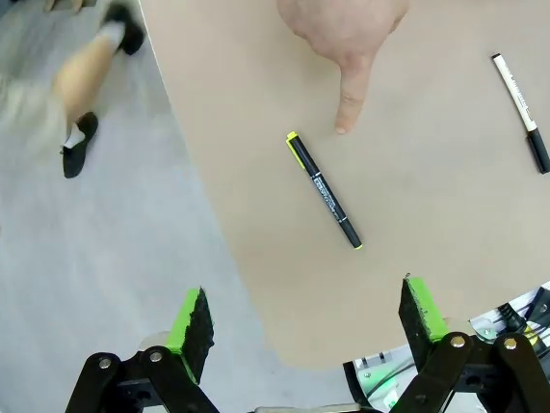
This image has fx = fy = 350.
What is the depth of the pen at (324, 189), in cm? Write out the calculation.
Physical size ≈ 13.5 cm
Endpoints: (289, 133), (360, 248)
Size in pixels = √((360 - 289)² + (248 - 133)²) = 135 px
Distance from the camera = focal length × physical size / size in pixels = 350 × 13.5 / 135 = 35.0 cm
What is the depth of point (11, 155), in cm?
142.0
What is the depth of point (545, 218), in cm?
32.0
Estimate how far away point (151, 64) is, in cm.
126.2
